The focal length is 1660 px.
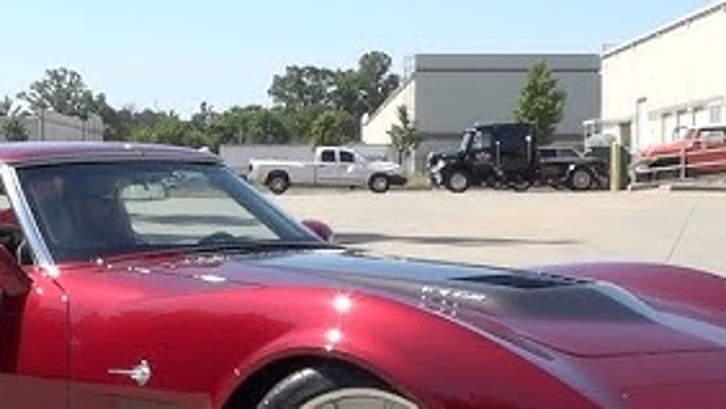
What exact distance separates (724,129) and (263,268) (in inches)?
1807

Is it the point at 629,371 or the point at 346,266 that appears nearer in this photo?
the point at 629,371

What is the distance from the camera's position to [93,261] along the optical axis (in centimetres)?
501

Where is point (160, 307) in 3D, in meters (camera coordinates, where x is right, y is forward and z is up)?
(-0.56, 4.57, -0.28)

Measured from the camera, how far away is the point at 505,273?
191 inches

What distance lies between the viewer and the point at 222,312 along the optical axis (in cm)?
443

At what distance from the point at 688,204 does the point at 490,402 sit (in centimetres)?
2909

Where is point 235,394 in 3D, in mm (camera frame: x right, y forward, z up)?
(-336, 4368, -502)

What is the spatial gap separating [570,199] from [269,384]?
3270 cm

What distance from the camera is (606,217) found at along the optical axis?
2838 centimetres

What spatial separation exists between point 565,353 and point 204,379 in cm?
96

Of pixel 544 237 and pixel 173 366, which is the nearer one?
pixel 173 366

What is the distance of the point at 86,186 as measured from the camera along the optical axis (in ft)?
17.6

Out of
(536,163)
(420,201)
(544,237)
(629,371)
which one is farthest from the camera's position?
(536,163)

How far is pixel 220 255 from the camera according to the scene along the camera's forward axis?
5153 millimetres

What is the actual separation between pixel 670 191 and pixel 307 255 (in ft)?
118

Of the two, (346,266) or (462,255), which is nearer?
(346,266)

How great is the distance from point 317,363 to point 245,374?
0.20 metres

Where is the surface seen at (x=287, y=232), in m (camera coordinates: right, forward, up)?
(-0.25, 5.56, -0.09)

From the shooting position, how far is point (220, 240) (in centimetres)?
535

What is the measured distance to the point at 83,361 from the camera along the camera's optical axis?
15.3 ft

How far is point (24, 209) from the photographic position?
5.22m

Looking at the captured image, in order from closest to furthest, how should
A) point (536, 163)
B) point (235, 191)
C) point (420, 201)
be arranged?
point (235, 191) < point (420, 201) < point (536, 163)
